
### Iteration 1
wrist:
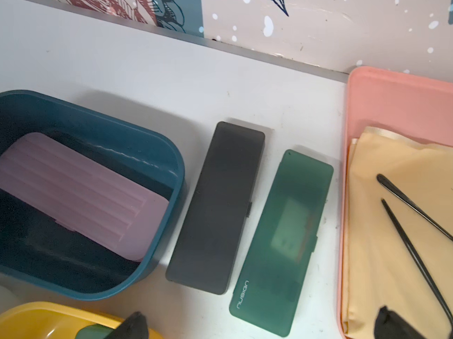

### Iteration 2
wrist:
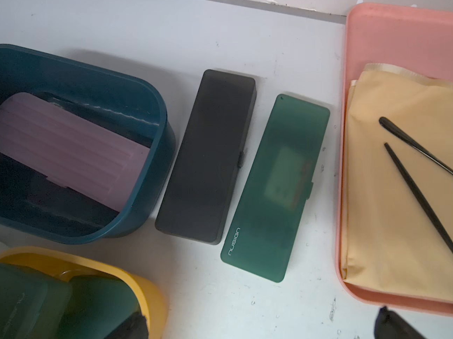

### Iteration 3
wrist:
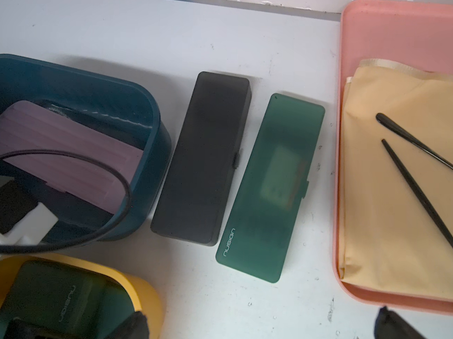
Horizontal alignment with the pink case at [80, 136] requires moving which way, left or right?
Left
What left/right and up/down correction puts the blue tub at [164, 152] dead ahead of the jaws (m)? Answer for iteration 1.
0.116 metres left; 0.000 metres up
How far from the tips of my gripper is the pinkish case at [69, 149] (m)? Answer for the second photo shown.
Roughly 0.295 metres
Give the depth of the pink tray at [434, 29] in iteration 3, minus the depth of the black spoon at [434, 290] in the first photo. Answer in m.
0.054 metres
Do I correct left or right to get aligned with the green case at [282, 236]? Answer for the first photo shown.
Right
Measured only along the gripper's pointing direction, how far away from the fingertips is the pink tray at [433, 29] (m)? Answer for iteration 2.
Roughly 0.347 metres
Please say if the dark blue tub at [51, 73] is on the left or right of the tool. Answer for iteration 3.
Left
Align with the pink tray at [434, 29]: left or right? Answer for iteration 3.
Right
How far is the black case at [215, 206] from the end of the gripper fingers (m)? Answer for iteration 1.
Roughly 0.195 metres
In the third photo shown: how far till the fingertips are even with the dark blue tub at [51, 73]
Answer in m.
Roughly 0.237 metres
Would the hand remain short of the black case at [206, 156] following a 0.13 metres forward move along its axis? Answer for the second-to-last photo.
Yes
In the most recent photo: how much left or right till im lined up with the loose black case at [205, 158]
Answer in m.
0.066 metres left
